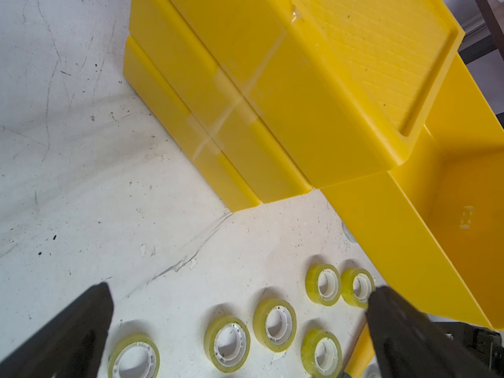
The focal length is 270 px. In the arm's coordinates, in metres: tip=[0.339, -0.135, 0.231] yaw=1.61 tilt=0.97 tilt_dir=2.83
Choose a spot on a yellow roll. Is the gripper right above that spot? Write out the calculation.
Yellow roll: pixel (277, 335)
Where the gripper would land: (148, 284)
Offset right in the picture ≈ 0.148 m
Offset up in the picture ≈ -0.051 m
Picture right, in the arm's axes = (cos(yaw), sin(yaw)) = (cos(1.61), sin(1.61)) = (-0.039, 0.999)
Picture up, in the arm's axes = (-sin(yaw), cos(yaw)) = (-0.999, -0.039)
Move = offset right · picture right + offset up · picture up = 0.148 · (-0.039, 0.999) + (-0.051) · (-0.999, -0.039) = (0.045, 0.150) m
Target = tip + move = (0.339, -0.135) + (0.045, 0.150) = (0.384, 0.015) m
Distance to move = √(0.045² + 0.150²) = 0.157 m
Lined up (within 0.02 m)? 0.157 ≥ 0.02, so no
